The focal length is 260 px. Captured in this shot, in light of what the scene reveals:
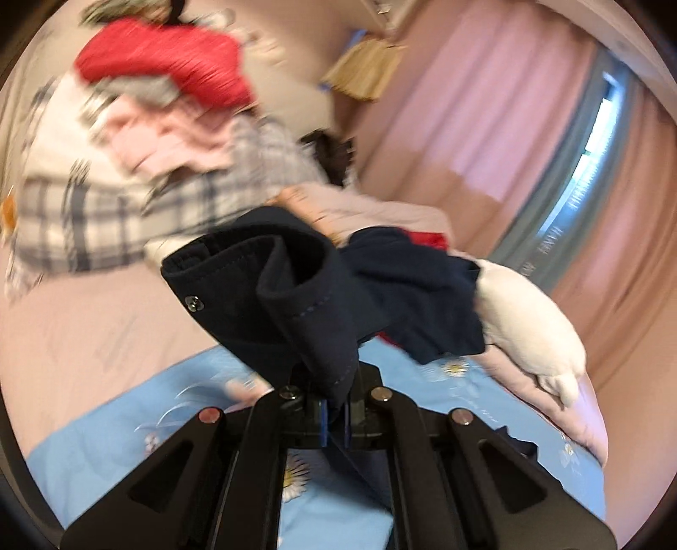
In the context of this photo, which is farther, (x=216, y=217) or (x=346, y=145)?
(x=346, y=145)

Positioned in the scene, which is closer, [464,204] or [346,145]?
[346,145]

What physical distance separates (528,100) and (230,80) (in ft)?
4.578

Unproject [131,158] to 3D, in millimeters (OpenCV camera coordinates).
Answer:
(-329, -187, 282)

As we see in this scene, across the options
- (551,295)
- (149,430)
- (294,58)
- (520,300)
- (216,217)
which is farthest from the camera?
(551,295)

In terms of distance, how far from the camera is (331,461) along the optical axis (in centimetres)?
26.1

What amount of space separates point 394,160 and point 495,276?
0.867 metres

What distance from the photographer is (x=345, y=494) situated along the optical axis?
231 mm

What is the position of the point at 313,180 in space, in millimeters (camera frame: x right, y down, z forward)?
(-85, -324, 825)

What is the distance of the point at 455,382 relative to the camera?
20.93 inches

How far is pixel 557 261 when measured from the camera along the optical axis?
0.996m

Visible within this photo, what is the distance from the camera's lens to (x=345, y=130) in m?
1.309

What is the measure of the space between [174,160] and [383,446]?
1.553 feet

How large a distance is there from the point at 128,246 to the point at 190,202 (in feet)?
0.483

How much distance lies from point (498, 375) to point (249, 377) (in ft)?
2.108

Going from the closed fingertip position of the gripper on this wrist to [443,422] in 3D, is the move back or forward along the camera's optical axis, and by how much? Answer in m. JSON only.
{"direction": "back", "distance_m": 0.066}

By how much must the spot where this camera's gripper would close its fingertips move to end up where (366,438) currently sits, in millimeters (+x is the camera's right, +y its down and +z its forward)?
(8, 11, -68)

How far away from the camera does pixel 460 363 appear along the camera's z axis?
584mm

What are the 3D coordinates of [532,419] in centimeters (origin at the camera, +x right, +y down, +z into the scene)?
(56.2, 41.5, 51.2)

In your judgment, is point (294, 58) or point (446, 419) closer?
point (446, 419)

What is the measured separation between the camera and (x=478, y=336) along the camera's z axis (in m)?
0.496

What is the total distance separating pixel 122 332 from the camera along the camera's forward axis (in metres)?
0.272

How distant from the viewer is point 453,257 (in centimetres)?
54.6

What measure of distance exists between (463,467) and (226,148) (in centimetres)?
59.3

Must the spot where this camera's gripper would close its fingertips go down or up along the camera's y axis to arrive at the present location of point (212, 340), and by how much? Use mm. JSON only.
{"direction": "down", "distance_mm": 62}

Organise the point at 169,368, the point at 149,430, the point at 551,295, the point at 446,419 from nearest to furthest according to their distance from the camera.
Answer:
the point at 446,419
the point at 149,430
the point at 169,368
the point at 551,295

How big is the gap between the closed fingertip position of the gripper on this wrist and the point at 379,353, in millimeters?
403
